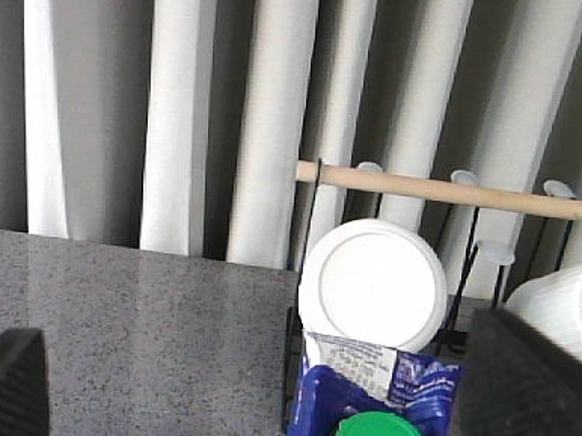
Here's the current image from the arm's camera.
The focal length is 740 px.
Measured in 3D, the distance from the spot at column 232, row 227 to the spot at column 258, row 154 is 3.4 inches.
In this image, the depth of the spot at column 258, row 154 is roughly 24.9 inches.
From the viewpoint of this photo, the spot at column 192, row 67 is 23.4 inches away.
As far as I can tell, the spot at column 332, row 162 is 24.6 inches from the camera.
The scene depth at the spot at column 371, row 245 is 17.6 inches.
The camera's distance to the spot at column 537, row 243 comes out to 22.5 inches.
